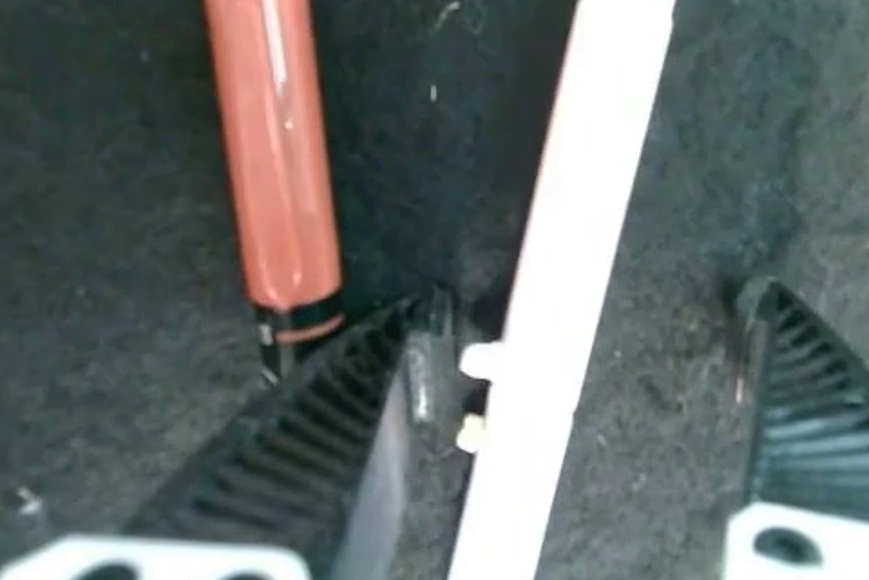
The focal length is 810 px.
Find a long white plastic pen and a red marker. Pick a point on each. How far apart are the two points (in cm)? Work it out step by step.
Long white plastic pen: pixel (587, 111), depth: about 10.9 cm
Red marker: pixel (274, 156), depth: about 10.6 cm
Gap in the image plane: about 4.1 cm
Depth gap = 10.9 - 10.6 = 0.3 cm
Straight-line distance = sqrt(gap in the image plane^2 + depth gap^2) = sqrt(4.1^2 + 0.3^2) = 4.1 cm
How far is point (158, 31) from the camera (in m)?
0.11
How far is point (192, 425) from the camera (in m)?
0.12
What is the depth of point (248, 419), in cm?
9.6
